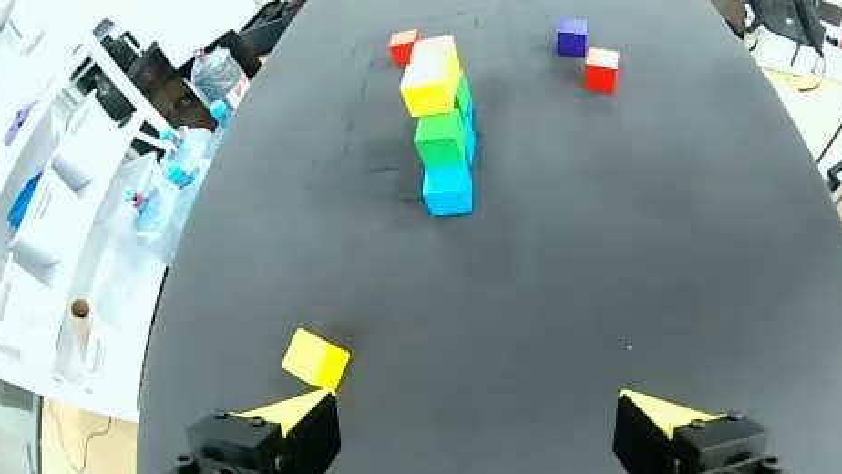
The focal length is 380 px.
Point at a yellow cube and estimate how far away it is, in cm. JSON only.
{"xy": [318, 361], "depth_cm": 22.8}
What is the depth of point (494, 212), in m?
0.29
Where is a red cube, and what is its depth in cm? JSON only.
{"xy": [403, 42], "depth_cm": 37.2}
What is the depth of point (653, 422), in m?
0.08
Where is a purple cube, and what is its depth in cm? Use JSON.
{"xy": [573, 30], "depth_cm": 33.6}
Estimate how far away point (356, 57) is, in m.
0.43
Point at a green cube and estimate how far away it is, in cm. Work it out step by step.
Position in the image: (440, 137)
Opposite edges: (414, 140), (463, 136)
Span in pixels = √((463 - 414)² + (140 - 136)²) = 49 px
Real span ≈ 3.4 cm
Distance from the camera = focal length · real span / span in pixels = 380 · 3.4 / 49 = 26.4 cm
